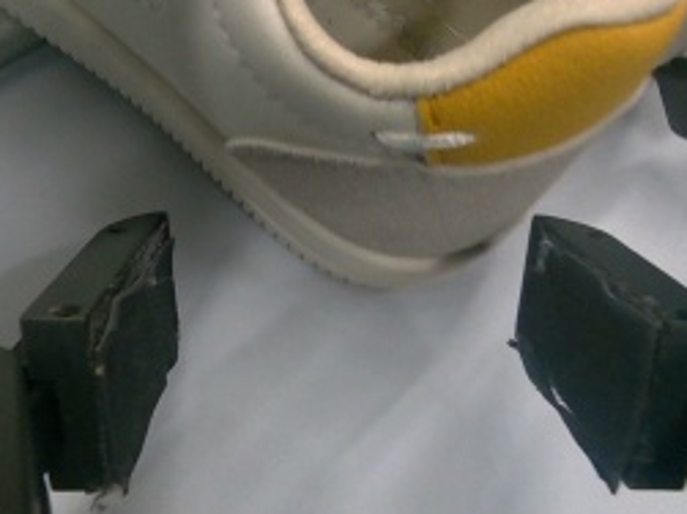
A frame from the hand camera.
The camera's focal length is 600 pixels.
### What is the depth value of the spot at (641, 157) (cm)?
~15.3cm.

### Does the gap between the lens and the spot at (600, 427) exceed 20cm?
No.

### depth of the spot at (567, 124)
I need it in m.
~0.079m.

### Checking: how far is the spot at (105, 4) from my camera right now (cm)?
~9.0cm.

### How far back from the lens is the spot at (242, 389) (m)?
~0.112m.

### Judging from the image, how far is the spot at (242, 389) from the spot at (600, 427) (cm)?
~6.2cm.

